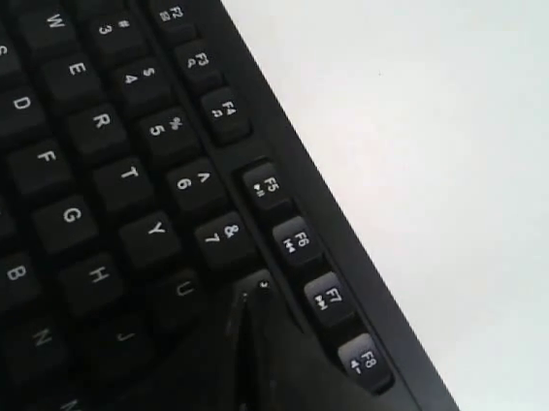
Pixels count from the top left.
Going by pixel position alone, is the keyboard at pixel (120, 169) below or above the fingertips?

Above.

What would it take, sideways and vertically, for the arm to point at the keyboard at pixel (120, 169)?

1.4 in left, 1.5 in up.

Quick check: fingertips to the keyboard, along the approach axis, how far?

About 1.4 in.

